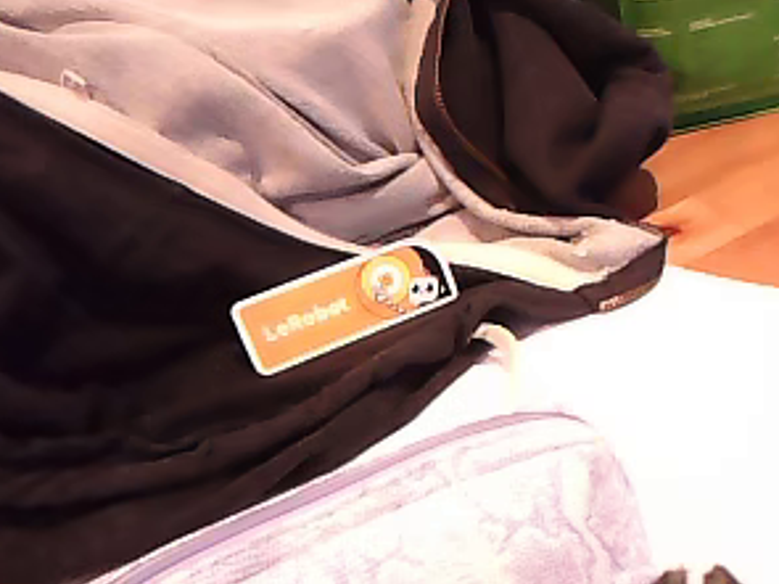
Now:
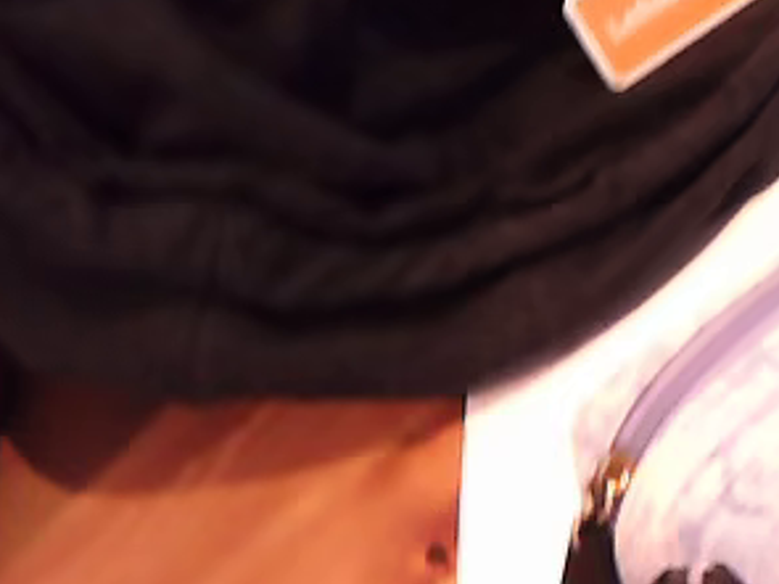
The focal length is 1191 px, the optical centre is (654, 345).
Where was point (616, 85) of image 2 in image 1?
[262, 373]
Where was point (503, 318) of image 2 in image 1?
[92, 535]
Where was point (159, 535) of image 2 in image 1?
out of view
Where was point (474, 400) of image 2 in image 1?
out of view
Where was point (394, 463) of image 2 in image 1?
out of view
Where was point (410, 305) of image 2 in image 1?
[27, 514]
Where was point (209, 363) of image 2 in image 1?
out of view
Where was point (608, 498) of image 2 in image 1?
out of view
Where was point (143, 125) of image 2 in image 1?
out of view
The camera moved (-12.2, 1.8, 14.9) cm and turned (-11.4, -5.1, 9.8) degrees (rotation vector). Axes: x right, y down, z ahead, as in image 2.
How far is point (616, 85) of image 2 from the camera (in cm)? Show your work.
In image 1: (262, 373)
Lens distortion: small
With the camera's turn undone = (262, 373) rotated by (11.4, 5.1, -9.8) degrees = (363, 194)
Shift in x = 363 − 616 = -253 px
Pixels from centre = 363 − 654 = -291 px
Depth = (focal length × move right − pixels from centre × move ahead) ÷ shift = (1191 × (-12.2) − (-291) × 14.9) ÷ (-253) = (-14530.2 − (-4335.9)) ÷ (-253) = -10194.3 ÷ (-253) = 40.3 cm
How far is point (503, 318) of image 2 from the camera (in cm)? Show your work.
In image 1: (92, 535)
Lens distortion: small
With the camera's turn undone = (92, 535) rotated by (11.4, 5.1, -9.8) degrees = (244, 374)
Shift in x = 244 − 503 = -259 px
Pixels from centre = 244 − 654 = -410 px
Depth = (focal length × move right − pixels from centre × move ahead) ÷ shift = (1191 × (-12.2) − (-410) × 14.9) ÷ (-259) = (-14530.2 − (-6109)) ÷ (-259) = -8421.2 ÷ (-259) = 32.5 cm
